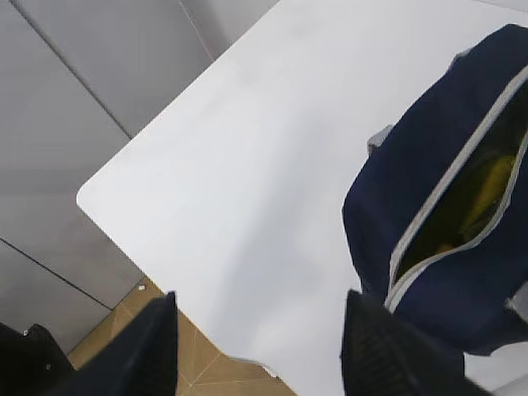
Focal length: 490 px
how far forward must the claw go to be level with the zipper at (397,291)
=> 17.1 cm
What lateral correction lines the TCP up with the zipper at (397,291)?
=> Right: 9.3 cm
